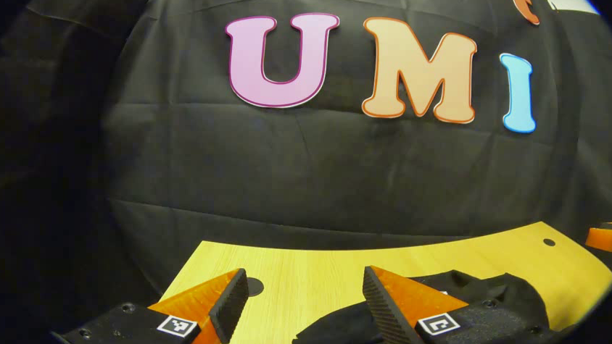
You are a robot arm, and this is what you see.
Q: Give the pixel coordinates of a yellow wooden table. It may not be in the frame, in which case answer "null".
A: x=314, y=276
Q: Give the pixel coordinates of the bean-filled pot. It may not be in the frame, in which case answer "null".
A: null
